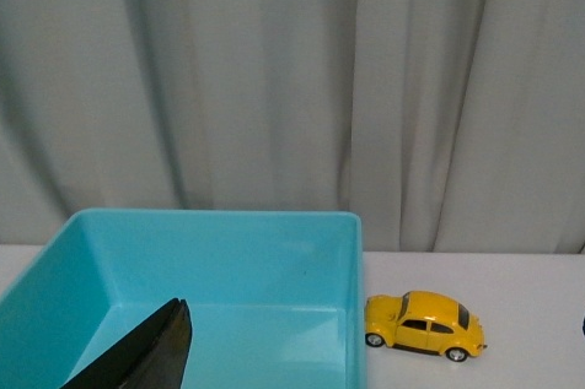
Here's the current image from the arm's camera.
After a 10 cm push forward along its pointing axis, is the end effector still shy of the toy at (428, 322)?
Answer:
Yes.
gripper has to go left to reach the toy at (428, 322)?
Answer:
No.
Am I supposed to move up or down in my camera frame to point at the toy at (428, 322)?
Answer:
It has to go down to point at the toy at (428, 322).
